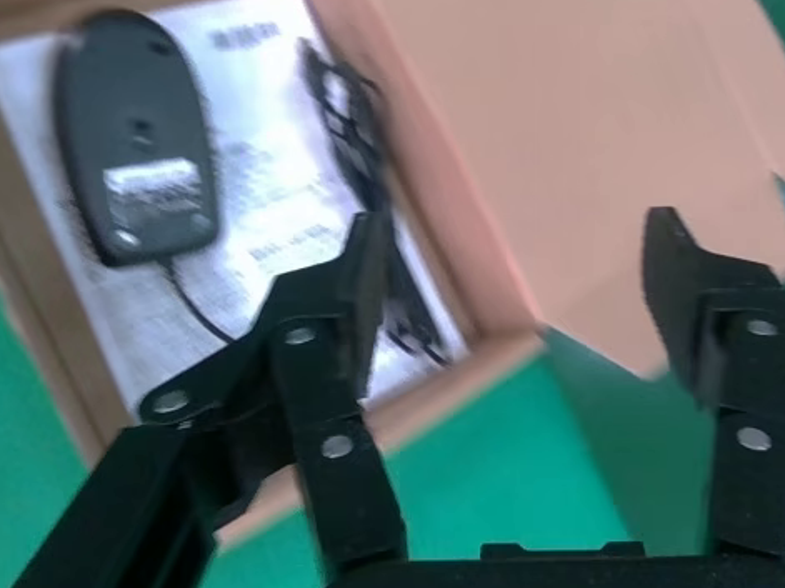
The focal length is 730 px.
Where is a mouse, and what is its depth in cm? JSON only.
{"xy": [130, 115], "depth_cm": 29.5}
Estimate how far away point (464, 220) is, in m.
0.347
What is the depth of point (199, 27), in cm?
35.1
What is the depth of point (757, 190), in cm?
40.1
